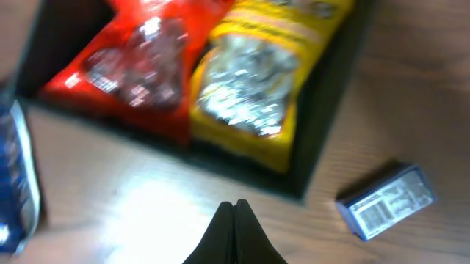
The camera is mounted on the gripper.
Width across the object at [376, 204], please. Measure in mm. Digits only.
24
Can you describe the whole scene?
A dark open box with shiny red and yellow packets inside sits on a brown, wood-like surface. A small black object with a pale, printed-looking face lies to the right of the box, and part of a blue item shows at the left edge. The dark pointed tips of the gripper reach in from the bottom, and the image is blurry with a bright patch of glare on the surface.
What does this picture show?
A blurry wrist or gripper camera view shows a dark open box holding a red packet and a yellow packet on a brown surface, with a small black and white object beside it.
